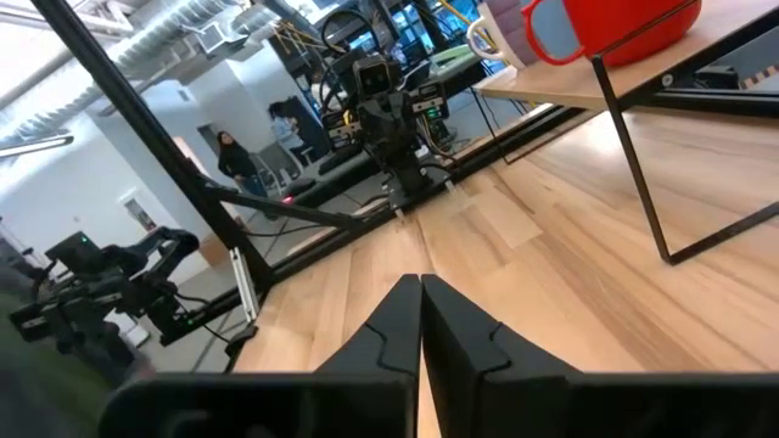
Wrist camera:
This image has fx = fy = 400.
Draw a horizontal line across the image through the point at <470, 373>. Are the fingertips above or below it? above
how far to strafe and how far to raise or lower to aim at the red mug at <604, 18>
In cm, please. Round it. right by 15 centimetres, then up by 10 centimetres
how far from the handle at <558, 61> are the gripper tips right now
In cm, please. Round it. approximately 31 centimetres
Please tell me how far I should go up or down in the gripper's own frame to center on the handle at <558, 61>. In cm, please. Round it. up by 7 centimetres
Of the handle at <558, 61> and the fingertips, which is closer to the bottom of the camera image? the fingertips
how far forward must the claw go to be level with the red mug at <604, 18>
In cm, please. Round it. approximately 24 centimetres
